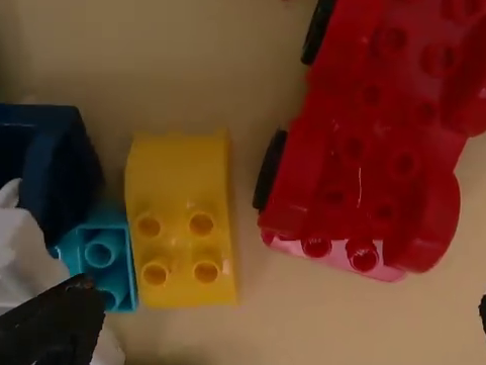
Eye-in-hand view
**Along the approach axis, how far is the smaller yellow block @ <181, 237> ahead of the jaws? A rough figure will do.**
0.03 meters or so.

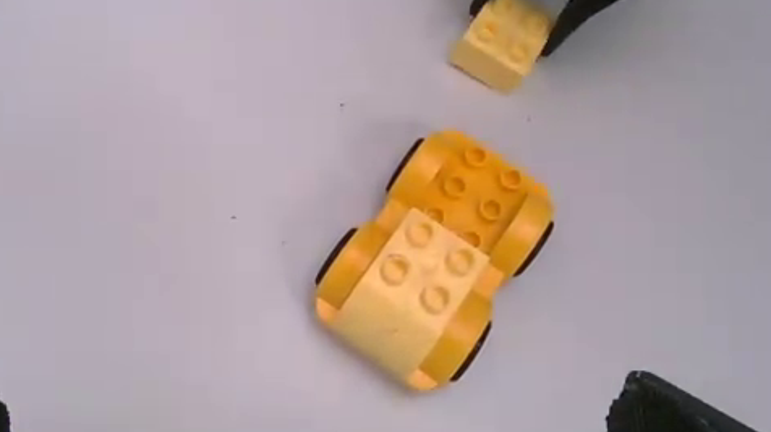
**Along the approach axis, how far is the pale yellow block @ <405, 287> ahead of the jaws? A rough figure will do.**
0.10 meters or so.

